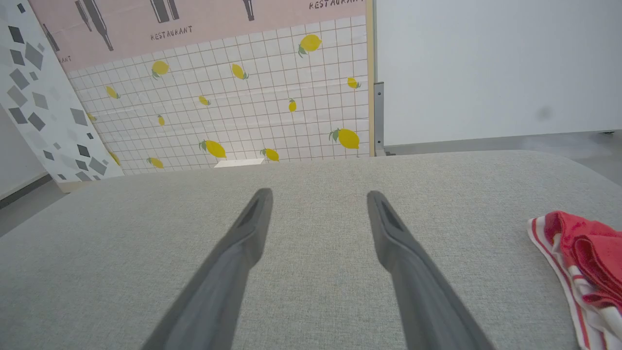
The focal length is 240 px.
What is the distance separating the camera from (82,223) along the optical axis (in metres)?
0.397

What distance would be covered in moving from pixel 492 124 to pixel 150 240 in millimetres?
1288

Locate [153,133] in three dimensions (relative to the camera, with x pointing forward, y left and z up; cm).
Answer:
(109.0, 72.3, 18.1)

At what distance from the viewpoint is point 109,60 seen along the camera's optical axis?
0.934 meters

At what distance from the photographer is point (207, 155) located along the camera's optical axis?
111.4 centimetres

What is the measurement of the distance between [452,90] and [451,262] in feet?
3.256

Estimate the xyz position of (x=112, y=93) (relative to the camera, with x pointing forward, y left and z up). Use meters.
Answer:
(1.010, 0.861, 0.347)

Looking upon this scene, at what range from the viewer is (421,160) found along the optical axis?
1.408 feet

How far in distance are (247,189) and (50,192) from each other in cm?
191.9

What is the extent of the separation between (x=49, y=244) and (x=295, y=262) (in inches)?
16.20

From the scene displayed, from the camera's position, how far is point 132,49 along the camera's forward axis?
902 millimetres

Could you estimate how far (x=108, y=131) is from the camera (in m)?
1.116

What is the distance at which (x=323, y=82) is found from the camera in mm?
882

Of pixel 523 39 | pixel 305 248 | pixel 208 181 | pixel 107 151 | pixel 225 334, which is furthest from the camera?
pixel 107 151

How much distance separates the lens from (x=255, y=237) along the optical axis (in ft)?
0.286

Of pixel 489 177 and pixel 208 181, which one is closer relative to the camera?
pixel 489 177

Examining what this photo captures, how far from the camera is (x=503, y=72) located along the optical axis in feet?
3.082

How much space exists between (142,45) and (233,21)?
0.382 m

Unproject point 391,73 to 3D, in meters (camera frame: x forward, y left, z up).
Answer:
(0.998, -0.336, 0.418)

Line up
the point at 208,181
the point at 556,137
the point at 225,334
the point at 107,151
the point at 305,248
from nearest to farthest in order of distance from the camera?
the point at 225,334 → the point at 305,248 → the point at 208,181 → the point at 556,137 → the point at 107,151

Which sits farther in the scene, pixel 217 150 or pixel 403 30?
pixel 217 150

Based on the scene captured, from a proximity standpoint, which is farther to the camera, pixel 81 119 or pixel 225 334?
pixel 81 119

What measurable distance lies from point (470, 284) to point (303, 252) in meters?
0.164
